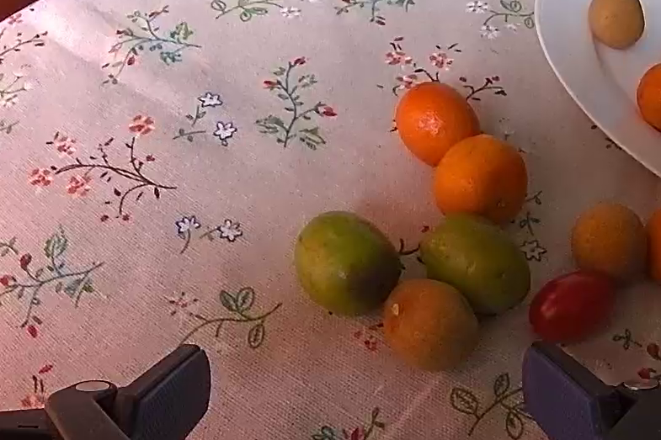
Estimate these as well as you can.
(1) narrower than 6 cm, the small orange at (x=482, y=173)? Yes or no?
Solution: yes
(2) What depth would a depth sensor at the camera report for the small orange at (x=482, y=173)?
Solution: 20.0 cm
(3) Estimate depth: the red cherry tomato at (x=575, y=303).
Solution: 18.4 cm
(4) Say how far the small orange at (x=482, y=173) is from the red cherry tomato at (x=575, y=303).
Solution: 5.1 cm
